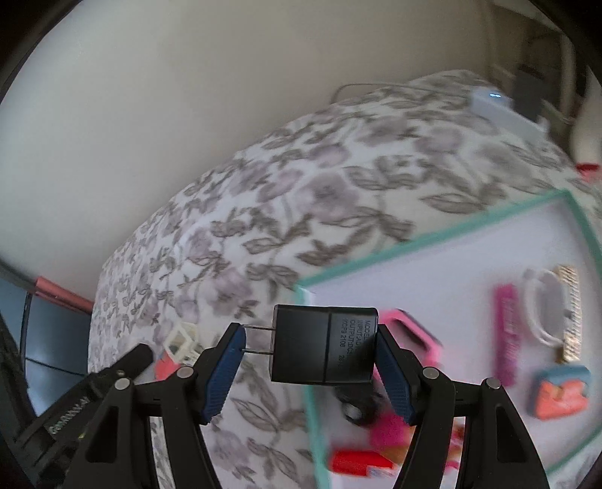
The range from the camera to the black plug charger seen at (324, 346) is 10.3 centimetres.
The range from the camera to the teal-rimmed white tray seen at (415, 244) is 16.5 centimetres.
The range from the camera to the spot at (109, 205) is 48.1 centimetres.
